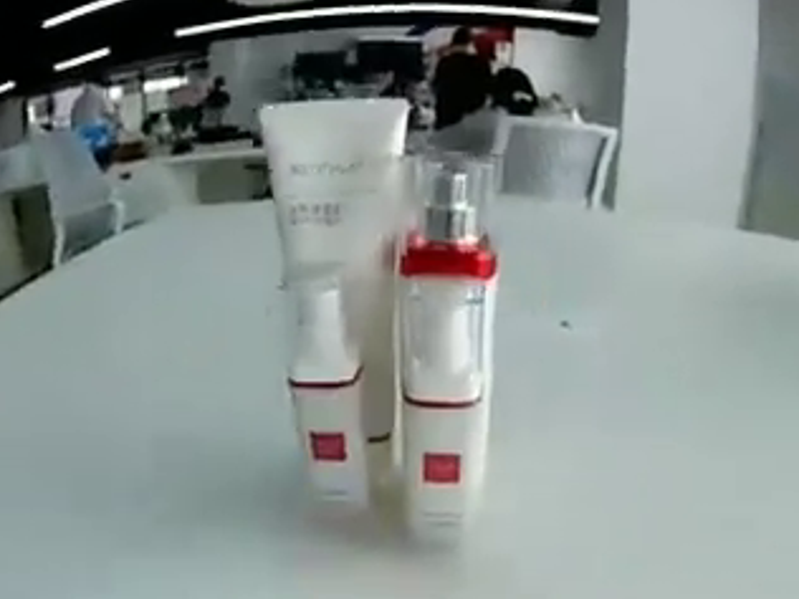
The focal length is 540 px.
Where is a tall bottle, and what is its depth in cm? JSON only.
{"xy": [448, 256], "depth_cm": 19.5}
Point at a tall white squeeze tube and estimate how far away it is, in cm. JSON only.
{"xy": [335, 150], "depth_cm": 19.1}
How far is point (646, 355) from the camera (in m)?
0.414
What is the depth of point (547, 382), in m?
0.371
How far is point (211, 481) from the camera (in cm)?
27.2
